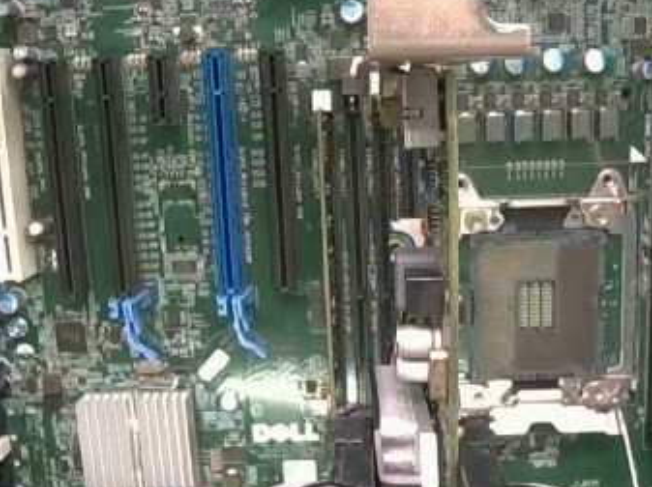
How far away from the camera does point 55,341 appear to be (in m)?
0.305

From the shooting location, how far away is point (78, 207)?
0.292m

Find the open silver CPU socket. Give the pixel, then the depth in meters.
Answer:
(538, 300), 0.289 meters

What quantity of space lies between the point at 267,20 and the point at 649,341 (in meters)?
0.190

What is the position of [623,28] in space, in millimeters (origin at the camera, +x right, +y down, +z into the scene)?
(109, -79, 269)

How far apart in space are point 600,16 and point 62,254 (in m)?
0.217

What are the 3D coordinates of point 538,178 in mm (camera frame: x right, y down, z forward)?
(80, -24, 281)

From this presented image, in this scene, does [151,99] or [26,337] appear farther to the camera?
[26,337]

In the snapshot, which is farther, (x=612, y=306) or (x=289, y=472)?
(x=289, y=472)

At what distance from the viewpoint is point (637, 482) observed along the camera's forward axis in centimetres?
30.0

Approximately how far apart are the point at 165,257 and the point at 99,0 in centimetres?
9.8

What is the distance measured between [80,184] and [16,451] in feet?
0.372

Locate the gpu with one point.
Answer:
[405,300]

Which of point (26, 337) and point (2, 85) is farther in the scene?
point (26, 337)

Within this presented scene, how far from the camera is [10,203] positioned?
0.924 ft

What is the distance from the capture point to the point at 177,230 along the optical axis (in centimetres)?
29.4

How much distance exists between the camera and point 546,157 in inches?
11.01

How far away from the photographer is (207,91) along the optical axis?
0.898ft

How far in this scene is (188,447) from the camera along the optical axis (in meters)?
0.303
